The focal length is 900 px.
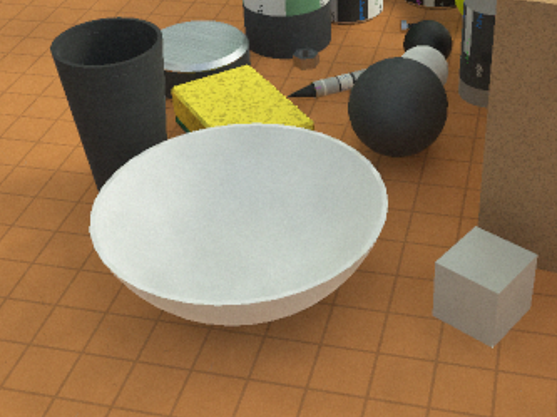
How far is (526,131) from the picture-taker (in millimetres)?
482

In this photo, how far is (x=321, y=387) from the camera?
0.47 metres

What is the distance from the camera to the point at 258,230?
1.880ft

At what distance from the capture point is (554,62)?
452mm

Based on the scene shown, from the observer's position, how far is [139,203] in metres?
0.56

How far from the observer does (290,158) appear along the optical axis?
0.58 m

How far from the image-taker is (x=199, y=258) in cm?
55.5

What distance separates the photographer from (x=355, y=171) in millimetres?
548

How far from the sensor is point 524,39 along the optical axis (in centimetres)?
45.1
